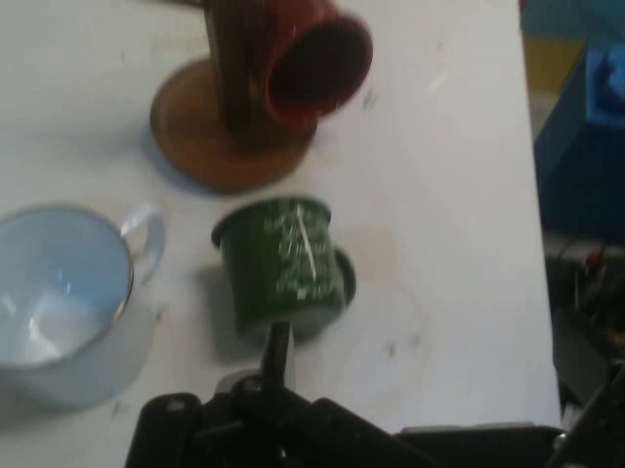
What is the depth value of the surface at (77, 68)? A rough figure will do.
57 cm.

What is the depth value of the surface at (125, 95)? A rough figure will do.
56 cm.

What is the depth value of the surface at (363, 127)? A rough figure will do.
56 cm.

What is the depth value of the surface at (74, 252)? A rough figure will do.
41 cm.

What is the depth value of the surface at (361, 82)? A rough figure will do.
49 cm.

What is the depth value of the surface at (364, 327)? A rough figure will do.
45 cm.

